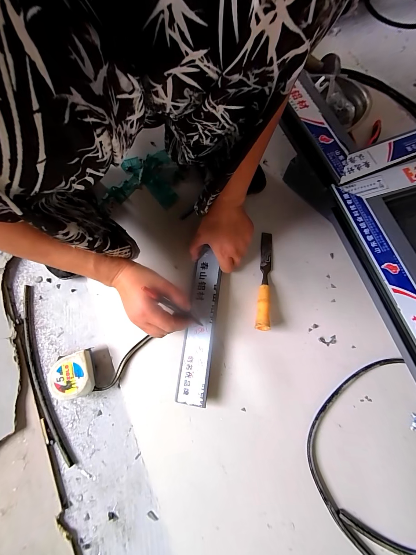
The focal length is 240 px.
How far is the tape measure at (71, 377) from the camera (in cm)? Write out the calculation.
Edges: (71, 354), (71, 399)
Physical span ≈ 7.5 cm
Span in pixels = 399 - 354 = 45 px
Depth = focal length * physical span / span in pixels = 240 * 7.5 / 45 = 40.0 cm
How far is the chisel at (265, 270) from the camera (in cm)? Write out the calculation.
Edges: (264, 232), (262, 330)
Physical span ≈ 18.3 cm
Span in pixels = sqrt((264 - 262)^2 + (330 - 232)^2) = 98 px
Depth = focal length * physical span / span in pixels = 240 * 18.3 / 98 = 44.8 cm
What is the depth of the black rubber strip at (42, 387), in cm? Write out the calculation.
Edges: (25, 286), (70, 467)
Physical span ≈ 31.8 cm
Span in pixels = sqrt((70 - 25)^2 + (467 - 286)^2) = 187 px
Depth = focal length * physical span / span in pixels = 240 * 31.8 / 187 = 40.8 cm
